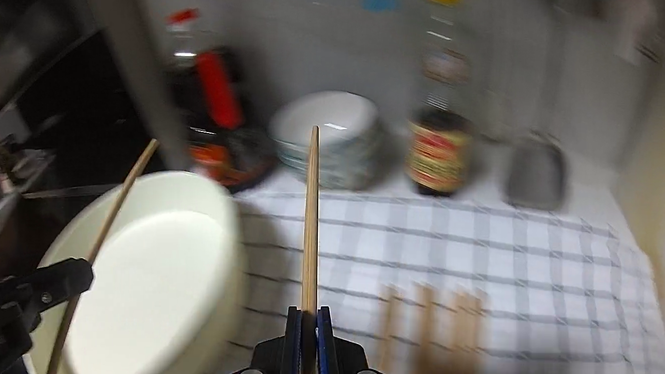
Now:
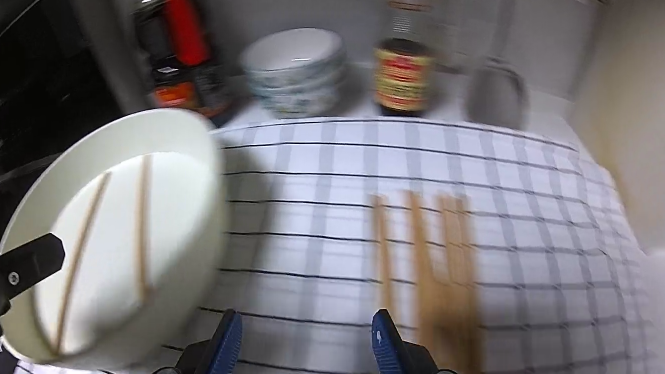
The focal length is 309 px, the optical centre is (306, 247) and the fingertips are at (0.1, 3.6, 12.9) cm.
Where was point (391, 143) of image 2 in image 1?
[418, 228]
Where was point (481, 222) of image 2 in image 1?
[497, 323]
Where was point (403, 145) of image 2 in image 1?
[429, 230]
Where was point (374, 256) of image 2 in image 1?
[377, 354]
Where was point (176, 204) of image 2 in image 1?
[196, 266]
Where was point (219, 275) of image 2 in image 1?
[229, 348]
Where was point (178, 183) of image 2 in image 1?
[200, 245]
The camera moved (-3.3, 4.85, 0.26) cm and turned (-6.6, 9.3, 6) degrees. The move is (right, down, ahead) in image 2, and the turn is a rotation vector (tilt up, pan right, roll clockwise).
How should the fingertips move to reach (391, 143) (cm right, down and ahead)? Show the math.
Match in image 1: (418, 228)
Lens distortion: too large to triangulate
Depth by eye ≈ 31.6 cm
Right of the camera ≈ 9.4 cm
Down from the camera ≈ -11.4 cm
From the fingertips = (right, down, depth) - fingertips = (9.4, -11.4, 31.6) - (0.1, 3.6, 12.9) = (9.3, -15.0, 18.7) cm
If I closed now, would that point be between the fingertips? no
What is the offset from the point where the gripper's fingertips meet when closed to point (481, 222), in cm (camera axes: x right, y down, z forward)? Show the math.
Match in image 1: (497, 323)
Lens distortion: too large to triangulate
Depth by eye ≈ 26.7 cm
Right of the camera ≈ 17.2 cm
Down from the camera ≈ -2.5 cm
From the fingertips = (right, down, depth) - fingertips = (17.2, -2.5, 26.7) - (0.1, 3.6, 12.9) = (17.1, -6.1, 13.8) cm
If I closed now, would that point be between the fingertips? no
